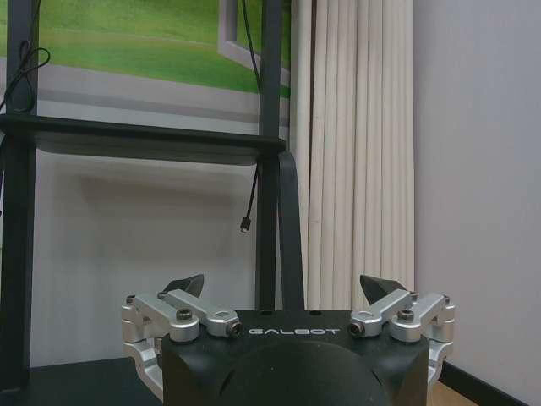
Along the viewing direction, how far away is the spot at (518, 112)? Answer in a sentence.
The range from the camera to the spot at (518, 112) is 72.8 cm.
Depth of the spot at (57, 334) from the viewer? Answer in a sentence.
The spot at (57, 334) is at a depth of 77.4 cm.
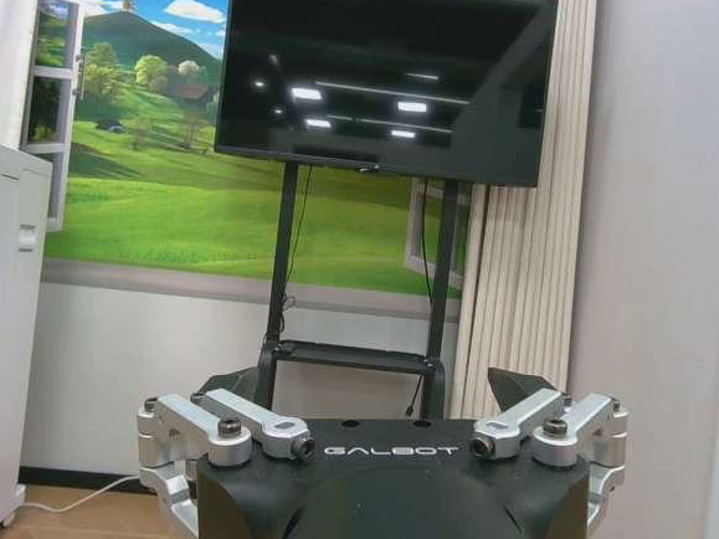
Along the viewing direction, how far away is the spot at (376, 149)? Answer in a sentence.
The range from the camera to the spot at (376, 149) is 144.2 cm.
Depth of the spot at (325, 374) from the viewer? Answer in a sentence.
The spot at (325, 374) is at a depth of 169.2 cm.
